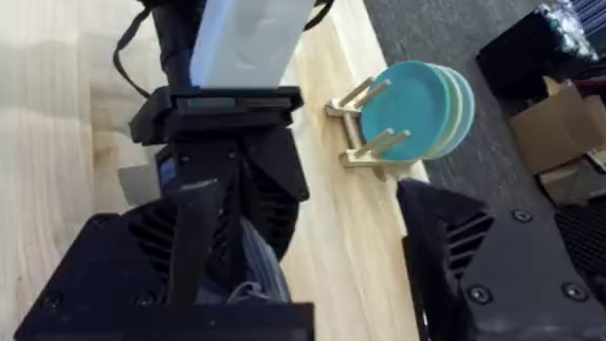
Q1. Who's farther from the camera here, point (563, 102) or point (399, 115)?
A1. point (563, 102)

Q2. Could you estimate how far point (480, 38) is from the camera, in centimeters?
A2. about 338.6cm

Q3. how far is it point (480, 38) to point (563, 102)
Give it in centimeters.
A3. about 104.6cm

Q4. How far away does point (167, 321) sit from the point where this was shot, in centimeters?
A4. about 9.9cm

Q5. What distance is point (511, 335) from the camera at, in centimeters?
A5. about 10.0cm

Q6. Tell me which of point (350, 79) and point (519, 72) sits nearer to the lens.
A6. point (350, 79)

